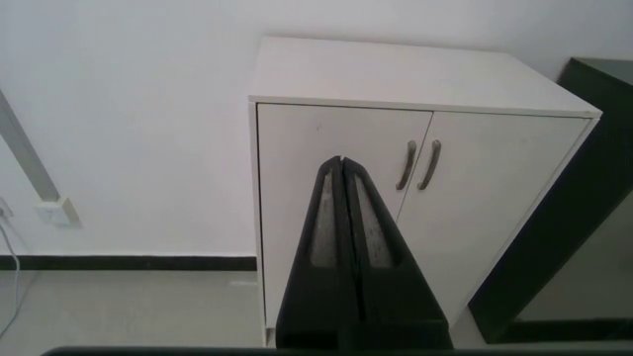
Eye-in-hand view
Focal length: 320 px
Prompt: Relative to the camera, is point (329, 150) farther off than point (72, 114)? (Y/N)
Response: N

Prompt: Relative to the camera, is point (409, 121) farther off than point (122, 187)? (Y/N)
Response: N

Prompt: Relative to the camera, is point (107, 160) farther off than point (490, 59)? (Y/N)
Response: Y

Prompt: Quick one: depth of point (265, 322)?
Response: 70.6 centimetres

